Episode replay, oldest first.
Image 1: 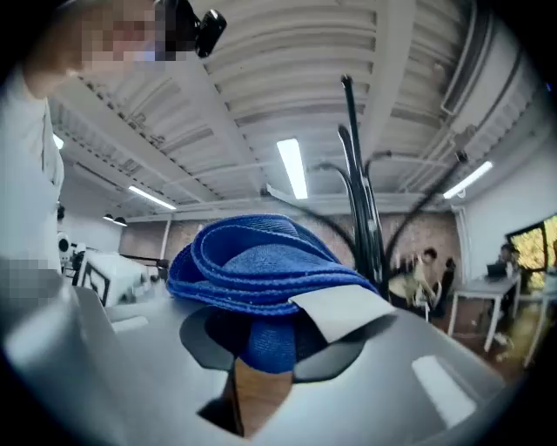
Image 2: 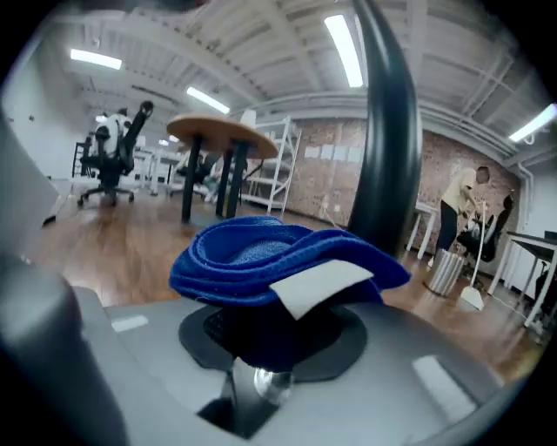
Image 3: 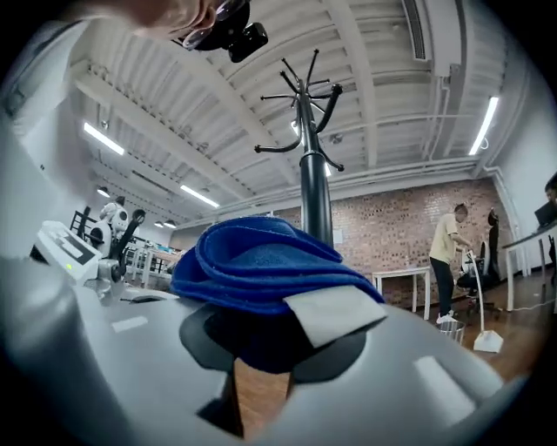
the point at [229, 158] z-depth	2.47 m
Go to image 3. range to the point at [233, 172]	2.80 m
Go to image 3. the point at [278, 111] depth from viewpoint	1.54 m
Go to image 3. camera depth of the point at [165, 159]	2.40 m
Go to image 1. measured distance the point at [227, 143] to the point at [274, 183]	1.30 m
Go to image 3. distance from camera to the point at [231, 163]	2.57 m
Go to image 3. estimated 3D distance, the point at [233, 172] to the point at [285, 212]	1.51 m
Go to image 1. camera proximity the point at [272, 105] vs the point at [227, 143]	the point at [272, 105]
